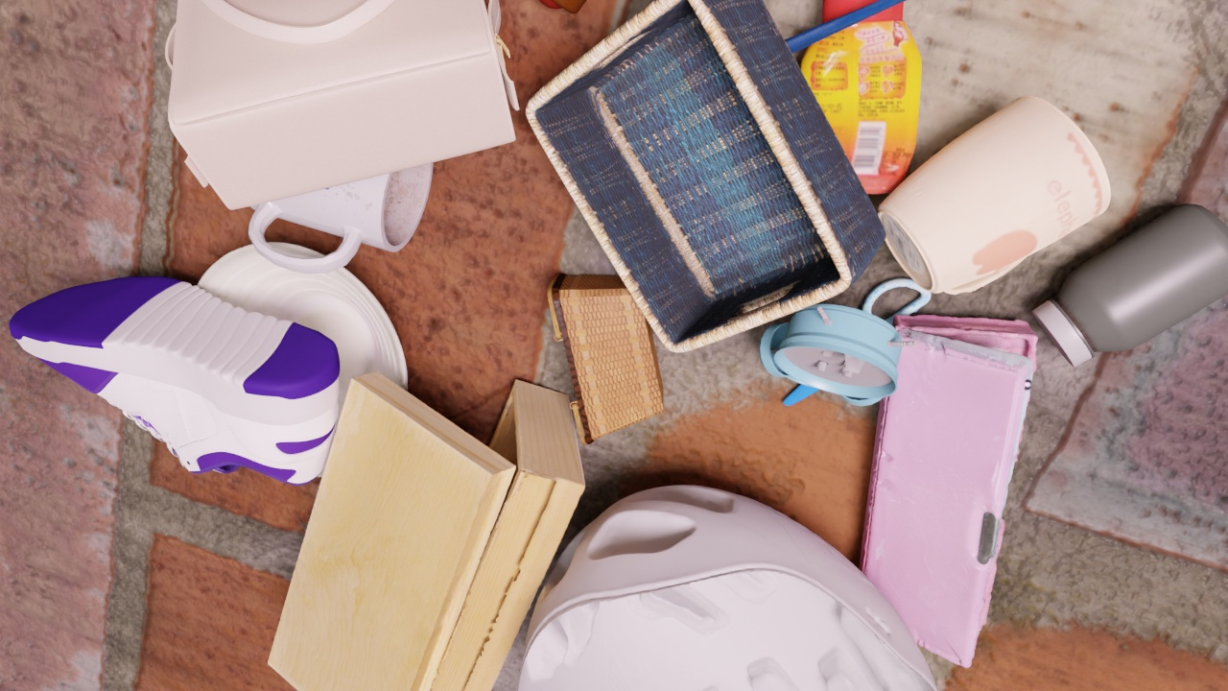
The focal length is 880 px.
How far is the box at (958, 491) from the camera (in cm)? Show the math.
Endpoints: (983, 317), (920, 646)
Actual span ≈ 22.2 cm
Apparent span = √((983 - 920)² + (646 - 317)²) = 335 px
Depth = focal length · actual span / apparent span = 880 · 22.2 / 335 = 58.3 cm
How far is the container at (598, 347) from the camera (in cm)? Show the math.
Endpoints: (564, 273), (604, 436)
Actual span ≈ 11.7 cm
Apparent span = √((604 - 564)² + (436 - 273)²) = 168 px
Depth = focal length · actual span / apparent span = 880 · 11.7 / 168 = 61.3 cm
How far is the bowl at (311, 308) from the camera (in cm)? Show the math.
Endpoints: (239, 249), (406, 388)
Actual span ≈ 16.0 cm
Apparent span = √((406 - 239)² + (388 - 249)²) = 217 px
Depth = focal length · actual span / apparent span = 880 · 16.0 / 217 = 64.9 cm
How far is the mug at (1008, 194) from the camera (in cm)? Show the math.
Endpoints: (895, 259), (1089, 138)
Actual span ≈ 13.7 cm
Apparent span = √((1089 - 895)² + (259 - 138)²) = 229 px
Depth = focal length · actual span / apparent span = 880 · 13.7 / 229 = 52.6 cm
